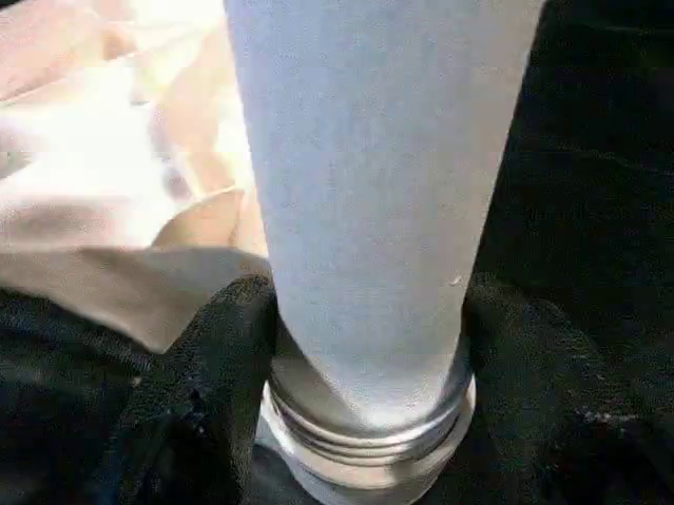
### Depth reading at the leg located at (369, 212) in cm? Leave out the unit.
6.2

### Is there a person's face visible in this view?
No, there isn't.

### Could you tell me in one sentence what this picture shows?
A pale grey, tube-like object with a ringed end stands between two dark gripper fingers, with bright, crumpled-looking beige material on the left and a dark area on the right.

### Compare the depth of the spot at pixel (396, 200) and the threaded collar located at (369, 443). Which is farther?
threaded collar located at (369, 443)

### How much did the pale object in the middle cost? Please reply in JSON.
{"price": null, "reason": "The photo doesn't show what it cost."}

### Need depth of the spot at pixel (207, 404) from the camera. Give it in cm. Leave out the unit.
6.2

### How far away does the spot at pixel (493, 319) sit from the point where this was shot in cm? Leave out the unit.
8.5

